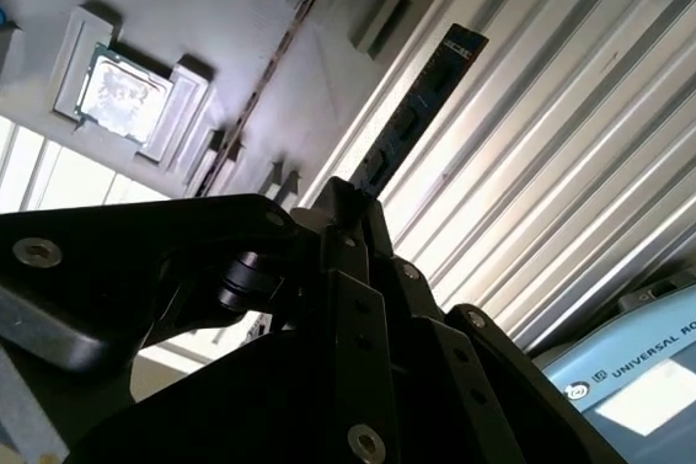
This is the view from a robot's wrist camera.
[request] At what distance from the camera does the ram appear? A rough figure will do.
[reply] Close to 5 inches.
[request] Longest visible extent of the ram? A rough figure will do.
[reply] About 2 inches, I think.
